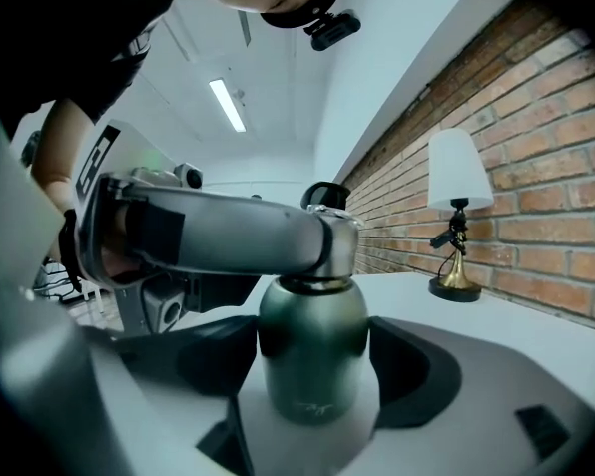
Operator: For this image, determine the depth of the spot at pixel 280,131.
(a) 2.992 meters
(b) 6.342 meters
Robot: a
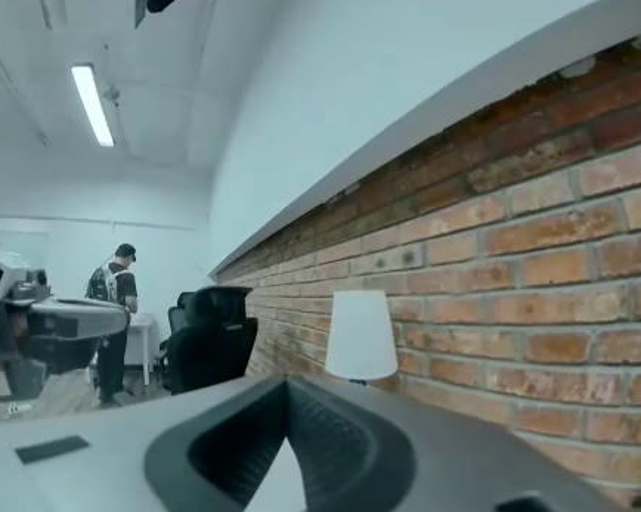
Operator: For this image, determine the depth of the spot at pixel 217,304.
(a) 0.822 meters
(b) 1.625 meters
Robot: a
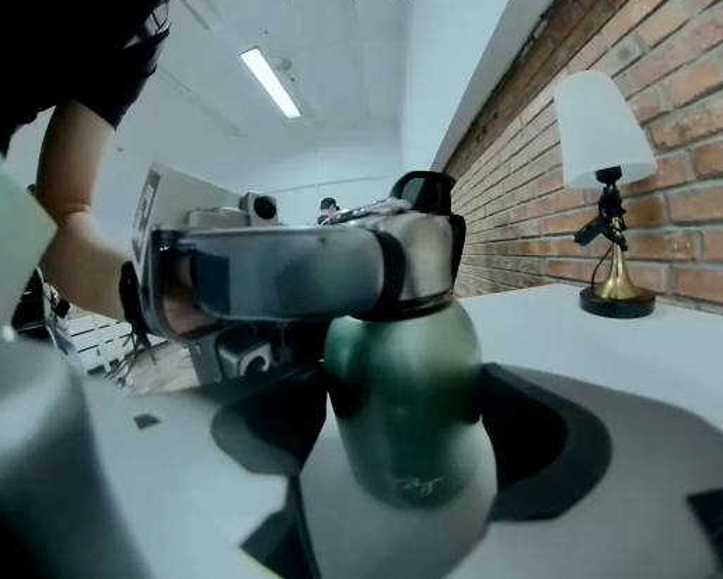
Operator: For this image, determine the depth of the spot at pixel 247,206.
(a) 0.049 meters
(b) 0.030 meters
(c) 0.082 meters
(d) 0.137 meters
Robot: d
